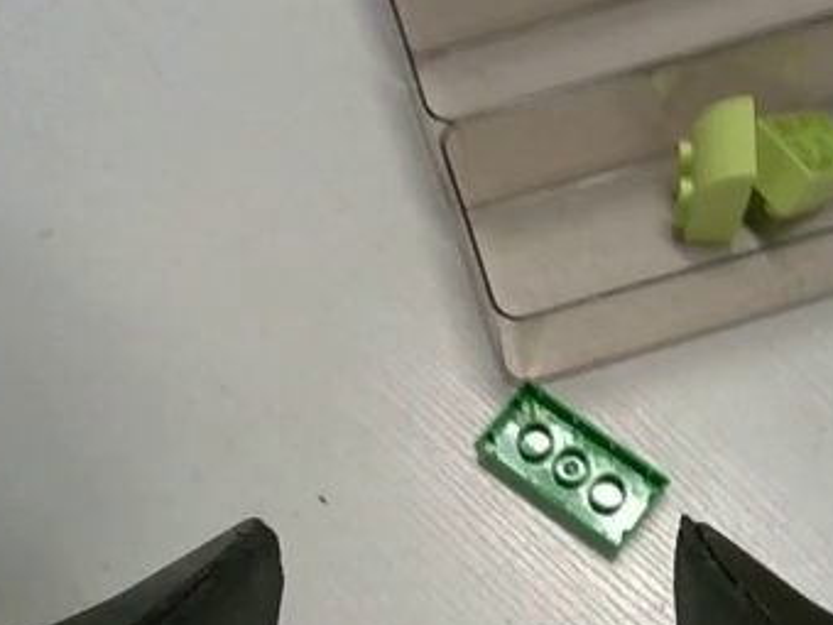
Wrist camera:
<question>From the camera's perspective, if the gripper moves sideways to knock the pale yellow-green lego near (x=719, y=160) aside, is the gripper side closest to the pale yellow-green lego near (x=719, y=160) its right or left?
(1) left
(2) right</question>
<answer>2</answer>
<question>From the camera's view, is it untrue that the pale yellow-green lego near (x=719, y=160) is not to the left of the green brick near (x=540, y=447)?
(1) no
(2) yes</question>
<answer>1</answer>
